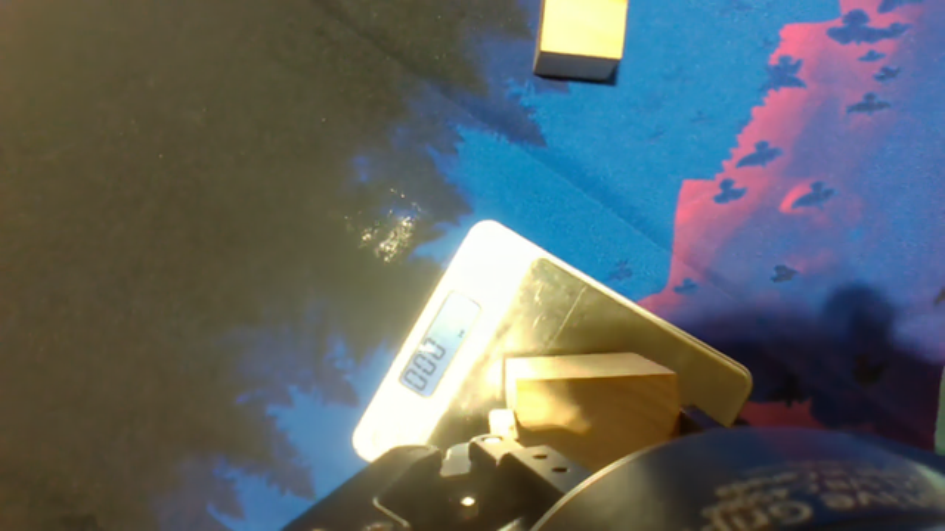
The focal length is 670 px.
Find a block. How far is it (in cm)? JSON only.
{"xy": [582, 30], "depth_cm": 24.5}
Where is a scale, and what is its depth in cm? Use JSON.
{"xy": [517, 307], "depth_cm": 26.1}
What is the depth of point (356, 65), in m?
0.27
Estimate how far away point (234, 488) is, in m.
0.27
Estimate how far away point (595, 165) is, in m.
0.27
